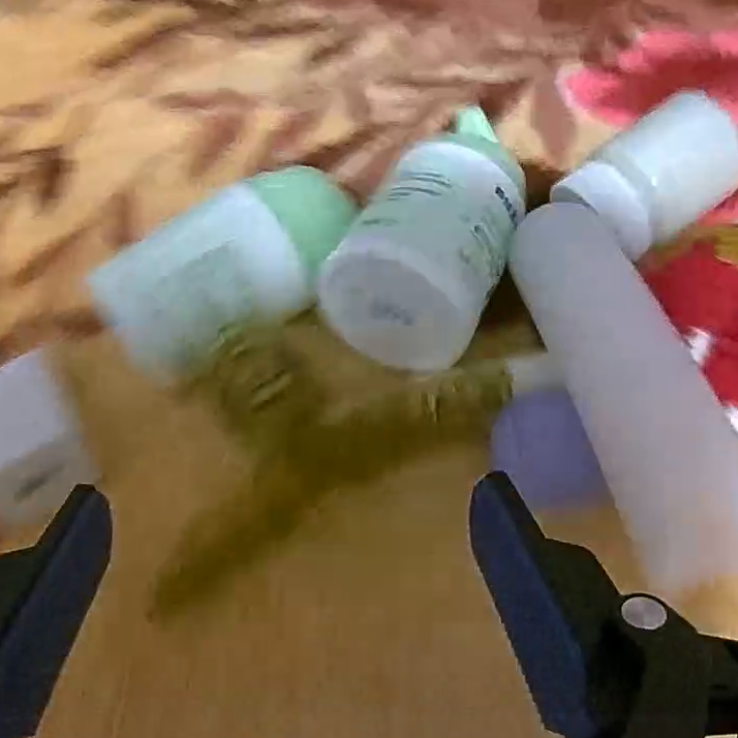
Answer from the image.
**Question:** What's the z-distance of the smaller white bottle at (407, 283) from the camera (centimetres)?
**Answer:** 16.7 cm

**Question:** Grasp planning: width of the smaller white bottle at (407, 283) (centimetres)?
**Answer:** 4.3 cm

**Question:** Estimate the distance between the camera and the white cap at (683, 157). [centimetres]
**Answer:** 17.4 cm

